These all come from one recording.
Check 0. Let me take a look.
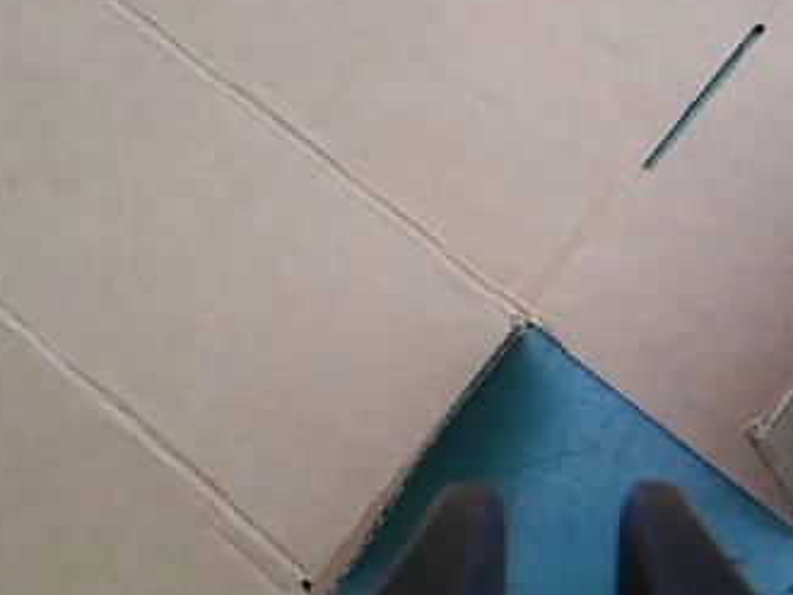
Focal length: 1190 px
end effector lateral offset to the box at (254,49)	Left: 10 cm.
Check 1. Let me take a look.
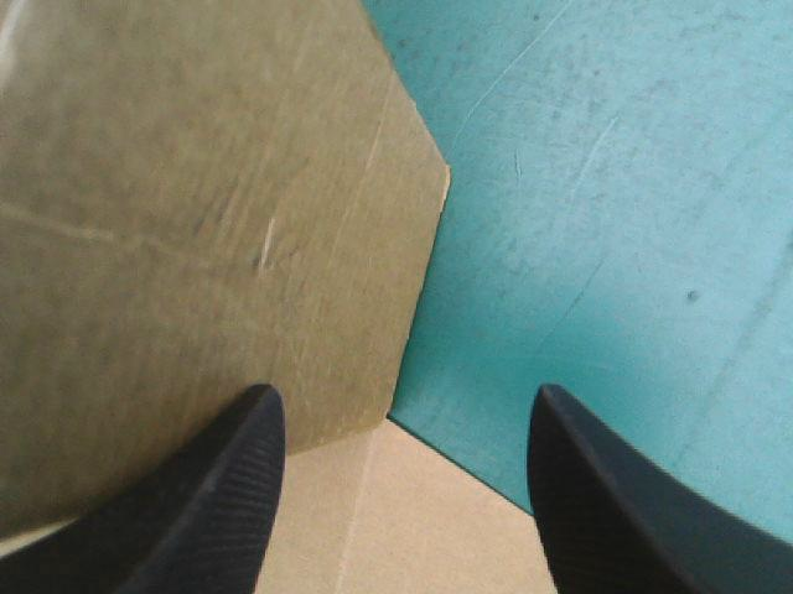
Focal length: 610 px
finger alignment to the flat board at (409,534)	Right: 0 cm; down: 10 cm.
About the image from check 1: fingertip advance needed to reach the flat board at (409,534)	8 cm.
